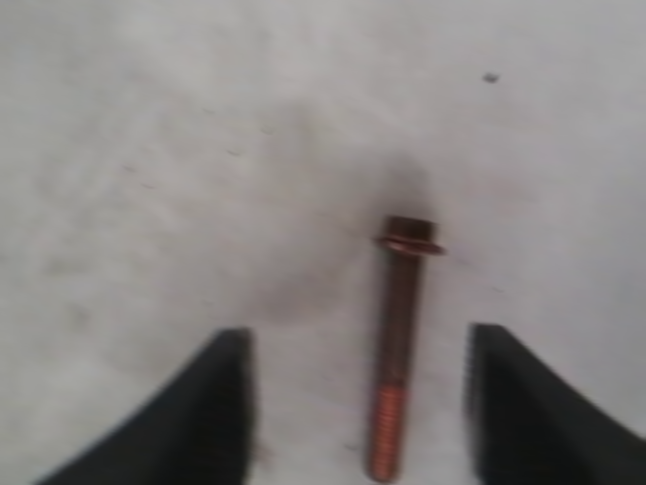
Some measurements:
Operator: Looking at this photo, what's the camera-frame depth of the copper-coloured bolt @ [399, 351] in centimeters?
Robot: Approx. 18.0cm.
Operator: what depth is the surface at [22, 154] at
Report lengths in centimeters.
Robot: Approx. 17.1cm.
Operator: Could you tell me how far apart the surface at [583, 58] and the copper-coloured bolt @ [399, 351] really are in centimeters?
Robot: Approx. 11.9cm.
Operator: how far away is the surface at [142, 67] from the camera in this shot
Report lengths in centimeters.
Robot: Approx. 17.7cm.
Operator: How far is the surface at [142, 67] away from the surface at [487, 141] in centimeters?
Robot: Approx. 10.9cm.
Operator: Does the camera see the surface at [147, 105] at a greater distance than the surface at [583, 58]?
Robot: No.
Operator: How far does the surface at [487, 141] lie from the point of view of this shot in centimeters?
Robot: Approx. 19.8cm.
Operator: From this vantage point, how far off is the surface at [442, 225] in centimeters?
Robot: Approx. 19.4cm.
